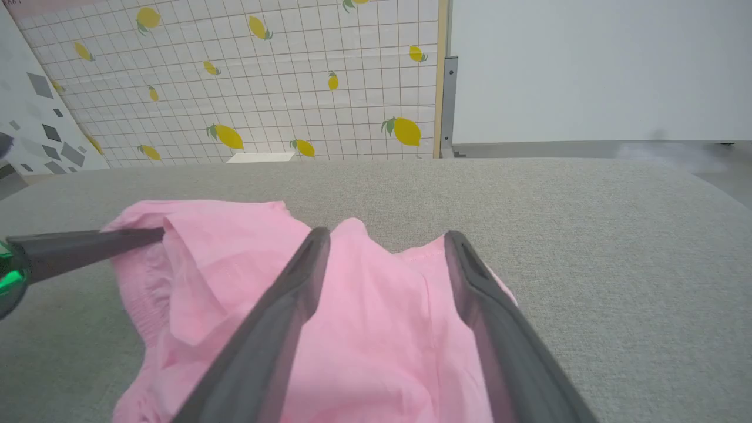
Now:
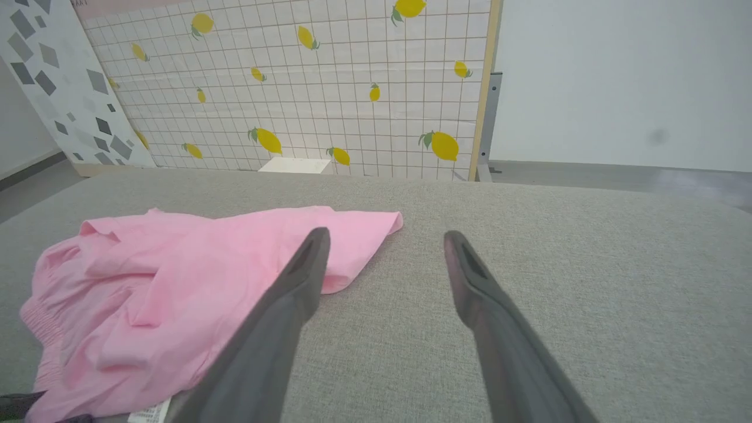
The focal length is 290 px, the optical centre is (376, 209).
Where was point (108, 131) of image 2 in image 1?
[57, 138]
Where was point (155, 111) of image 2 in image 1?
[106, 113]
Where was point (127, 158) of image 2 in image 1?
[80, 166]
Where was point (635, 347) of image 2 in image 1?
[563, 288]
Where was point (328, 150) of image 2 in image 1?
[291, 143]
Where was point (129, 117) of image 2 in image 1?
[78, 121]
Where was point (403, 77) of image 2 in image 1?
[360, 64]
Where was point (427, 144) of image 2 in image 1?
[390, 131]
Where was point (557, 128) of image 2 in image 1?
[514, 109]
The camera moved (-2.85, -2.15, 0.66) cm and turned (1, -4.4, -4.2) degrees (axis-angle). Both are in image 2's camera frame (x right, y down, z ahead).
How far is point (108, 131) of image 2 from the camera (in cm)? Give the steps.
Same point in image 1: (57, 138)
Lens distortion: too large to triangulate
Estimated depth ≈ 113.9 cm
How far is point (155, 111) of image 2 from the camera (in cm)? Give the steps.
Same point in image 1: (106, 113)
Lens distortion: too large to triangulate
Estimated depth ≈ 102.8 cm
